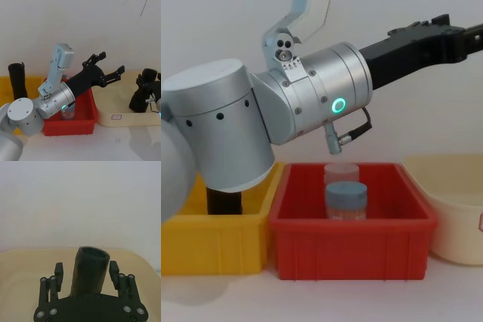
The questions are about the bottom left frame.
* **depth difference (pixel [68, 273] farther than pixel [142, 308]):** 247 millimeters.
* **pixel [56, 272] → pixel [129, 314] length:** 88 millimeters.
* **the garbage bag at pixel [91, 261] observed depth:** 146 millimeters.
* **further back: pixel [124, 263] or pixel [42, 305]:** Pixel [124, 263].
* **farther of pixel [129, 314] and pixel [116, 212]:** Pixel [116, 212].
